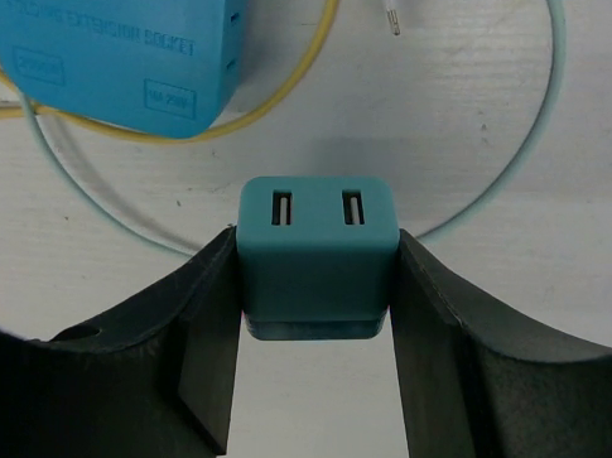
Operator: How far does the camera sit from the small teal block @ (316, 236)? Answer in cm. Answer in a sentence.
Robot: In this image, the depth of the small teal block @ (316, 236) is roughly 11.8 centimetres.
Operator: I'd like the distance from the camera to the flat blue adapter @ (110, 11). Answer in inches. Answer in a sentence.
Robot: From the lens, the flat blue adapter @ (110, 11) is about 4.7 inches away.
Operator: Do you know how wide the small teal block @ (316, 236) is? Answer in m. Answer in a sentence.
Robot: In reality, the small teal block @ (316, 236) is 0.037 metres wide.
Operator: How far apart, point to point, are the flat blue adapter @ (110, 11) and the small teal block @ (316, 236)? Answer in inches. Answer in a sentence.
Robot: Going straight from the flat blue adapter @ (110, 11) to the small teal block @ (316, 236) covers 2.9 inches.
